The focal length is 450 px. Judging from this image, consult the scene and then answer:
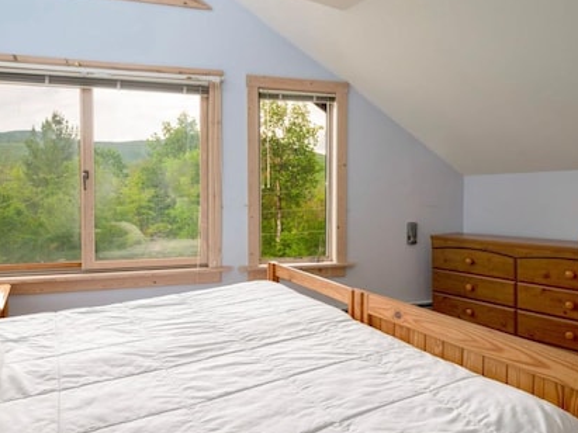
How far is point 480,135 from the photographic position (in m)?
3.22

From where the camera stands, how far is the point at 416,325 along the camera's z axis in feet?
5.09

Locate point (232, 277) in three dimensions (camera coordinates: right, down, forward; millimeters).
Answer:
(-405, 442, 3269)

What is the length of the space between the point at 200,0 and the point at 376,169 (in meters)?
1.83

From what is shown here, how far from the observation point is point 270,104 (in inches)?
134

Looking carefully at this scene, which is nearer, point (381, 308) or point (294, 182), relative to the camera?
point (381, 308)

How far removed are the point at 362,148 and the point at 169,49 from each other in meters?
1.61

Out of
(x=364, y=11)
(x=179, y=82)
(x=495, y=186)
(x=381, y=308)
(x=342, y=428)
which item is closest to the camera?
(x=342, y=428)

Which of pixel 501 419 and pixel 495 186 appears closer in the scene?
pixel 501 419

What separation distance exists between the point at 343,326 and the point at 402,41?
1832mm

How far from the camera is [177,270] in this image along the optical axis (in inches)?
125

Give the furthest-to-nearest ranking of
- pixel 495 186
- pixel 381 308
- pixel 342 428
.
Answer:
pixel 495 186 > pixel 381 308 > pixel 342 428

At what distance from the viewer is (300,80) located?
338 centimetres

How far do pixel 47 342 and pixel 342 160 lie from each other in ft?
7.99

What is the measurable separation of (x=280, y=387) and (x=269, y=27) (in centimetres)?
282

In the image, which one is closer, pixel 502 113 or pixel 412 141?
pixel 502 113

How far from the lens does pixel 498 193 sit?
365 cm

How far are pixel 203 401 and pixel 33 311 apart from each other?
225 centimetres

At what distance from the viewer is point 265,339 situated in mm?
1566

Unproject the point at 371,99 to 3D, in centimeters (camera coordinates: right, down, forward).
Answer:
(66, -94, 351)

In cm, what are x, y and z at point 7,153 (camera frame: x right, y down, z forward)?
(-179, -40, 290)

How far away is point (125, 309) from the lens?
78.0 inches

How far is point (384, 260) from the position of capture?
144 inches
